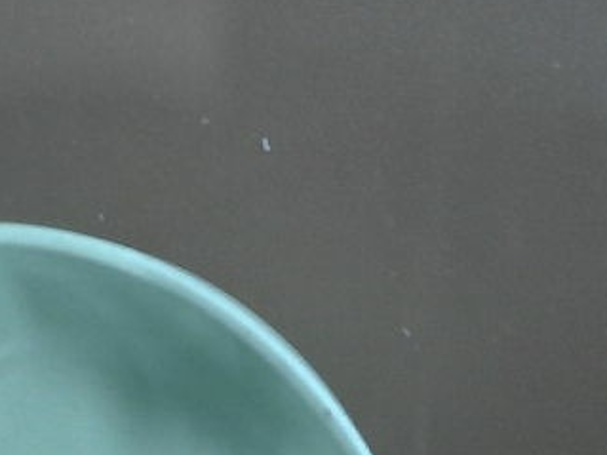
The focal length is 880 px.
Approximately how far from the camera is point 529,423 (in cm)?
18.1

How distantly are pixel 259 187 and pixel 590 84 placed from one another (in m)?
0.069

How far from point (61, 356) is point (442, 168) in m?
0.086

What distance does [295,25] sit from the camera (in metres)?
0.179

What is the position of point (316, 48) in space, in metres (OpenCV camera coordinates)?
(0.003, -0.037, 0.179)

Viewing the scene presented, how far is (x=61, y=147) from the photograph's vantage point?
18.6 centimetres

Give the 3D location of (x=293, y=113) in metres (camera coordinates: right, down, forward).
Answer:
(-0.002, -0.024, 0.180)

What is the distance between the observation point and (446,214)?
0.179m

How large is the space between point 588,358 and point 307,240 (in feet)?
0.197

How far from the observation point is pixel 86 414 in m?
0.183

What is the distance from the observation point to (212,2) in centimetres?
18.0

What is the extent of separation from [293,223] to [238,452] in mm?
47

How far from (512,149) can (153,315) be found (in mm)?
79

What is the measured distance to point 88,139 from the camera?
18.5cm

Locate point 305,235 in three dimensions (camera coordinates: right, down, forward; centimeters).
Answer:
(0.0, 0.1, 18.2)

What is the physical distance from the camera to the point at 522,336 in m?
0.180

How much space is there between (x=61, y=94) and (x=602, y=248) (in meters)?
0.115

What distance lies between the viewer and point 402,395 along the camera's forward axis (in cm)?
18.3
